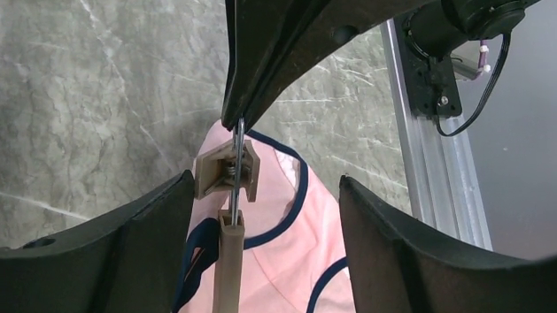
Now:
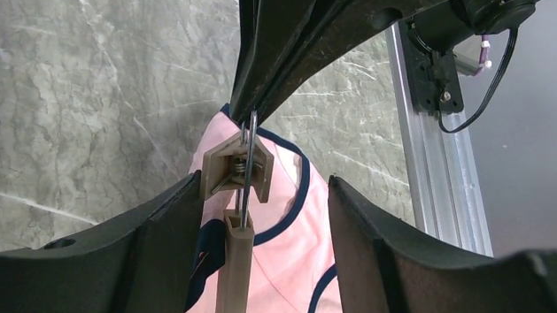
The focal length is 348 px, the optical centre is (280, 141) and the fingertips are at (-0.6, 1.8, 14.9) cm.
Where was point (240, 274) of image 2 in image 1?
[232, 270]
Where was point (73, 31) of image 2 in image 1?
[85, 46]
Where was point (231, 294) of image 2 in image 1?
[224, 290]
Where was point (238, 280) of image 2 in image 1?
[230, 276]
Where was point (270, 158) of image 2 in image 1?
[257, 161]
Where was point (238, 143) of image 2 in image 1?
[230, 148]
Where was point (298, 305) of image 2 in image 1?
[297, 304]
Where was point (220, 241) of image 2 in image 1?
[214, 239]
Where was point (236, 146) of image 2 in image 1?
[229, 150]
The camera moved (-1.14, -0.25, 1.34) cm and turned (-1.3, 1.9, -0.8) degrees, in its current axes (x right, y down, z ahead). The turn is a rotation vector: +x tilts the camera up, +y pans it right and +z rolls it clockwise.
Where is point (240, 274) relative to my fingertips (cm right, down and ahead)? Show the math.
Same point in image 1: (232, 270)
Lens distortion: small
With the camera's turn undone = (232, 270) rotated by (1.3, -1.9, 0.8) degrees = (219, 261)
Disparity in x = 219 - 240 = -21 px
Pixels from centre = 219 - 280 = -61 px
Depth = (focal length * move right - pixels from centre * move ahead) / disparity = (348 * (-1.14) - (-61) * 1.34) / (-21) = (-396.72 - (-81.74)) / (-21) = -314.98 / (-21) = 15.0 cm
Right of the camera = (x - centre x) * depth / focal length = (240 - 280) * 15.0 / 348 = -1.7 cm
Down from the camera = (y - centre y) * depth / focal length = (274 - 141) * 15.0 / 348 = 5.7 cm
Offset = (right, down, depth) - fingertips = (-1.7, 5.7, 15.0) - (-0.6, 1.8, 14.9) = (-1.1, 3.9, 0.1) cm
Between the fingers? no
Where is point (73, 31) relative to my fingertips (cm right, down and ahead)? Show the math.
Same point in image 1: (85, 46)
Lens distortion: small
With the camera's turn undone = (85, 46) rotated by (1.3, -1.9, 0.8) degrees = (70, 33)
Disparity in x = 70 - 73 = -3 px, too small to triangulate
Depth by eye ≈ 27.4 cm
Right of the camera ≈ -16.5 cm
Down from the camera ≈ -8.8 cm
Offset = (right, down, depth) - fingertips = (-16.5, -8.8, 27.4) - (-0.6, 1.8, 14.9) = (-15.9, -10.6, 12.5) cm
Between the fingers? no
